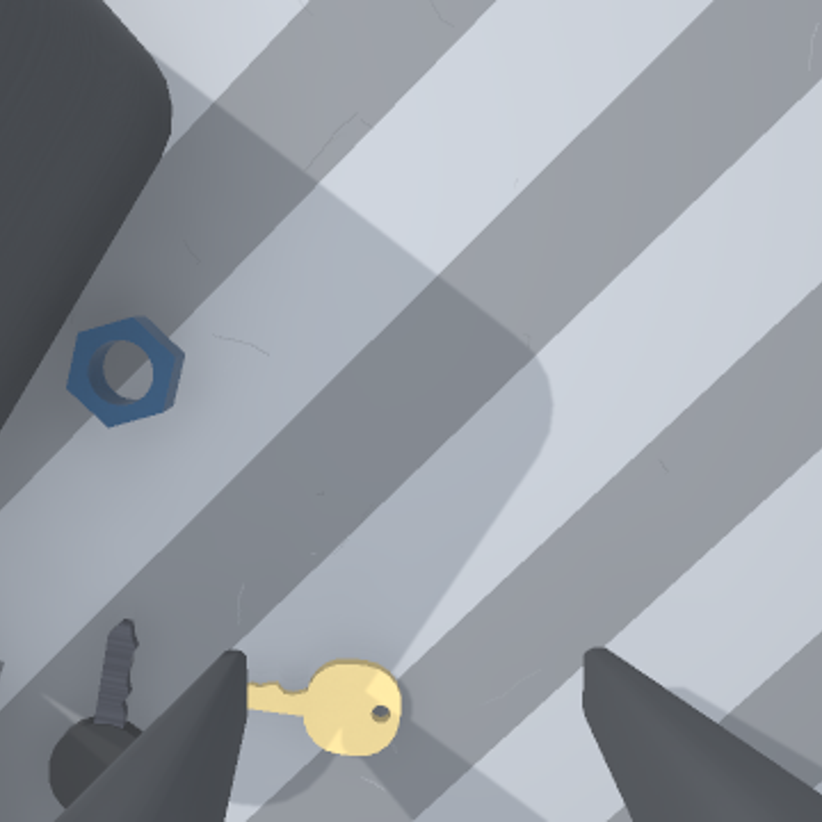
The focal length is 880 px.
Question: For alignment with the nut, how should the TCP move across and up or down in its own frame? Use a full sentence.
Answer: Getting the TCP in line with the nut takes 2.5 in to the left and 2.1 in up.

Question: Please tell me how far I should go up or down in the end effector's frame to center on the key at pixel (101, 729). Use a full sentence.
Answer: The vertical component of the key at pixel (101, 729)'s offset from the gripper axis, in the wrist image, is 0.8 in down.

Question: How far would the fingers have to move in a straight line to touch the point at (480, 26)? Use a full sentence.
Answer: The gap between the jaw tips and the point at (480, 26) is about 4.9 in.

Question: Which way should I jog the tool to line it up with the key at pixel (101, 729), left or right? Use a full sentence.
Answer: Relative to my fingers, the key at pixel (101, 729) is on my left.

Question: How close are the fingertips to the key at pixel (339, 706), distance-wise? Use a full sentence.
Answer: The distance separating the key at pixel (339, 706) from the fingertips is 1.3 in.

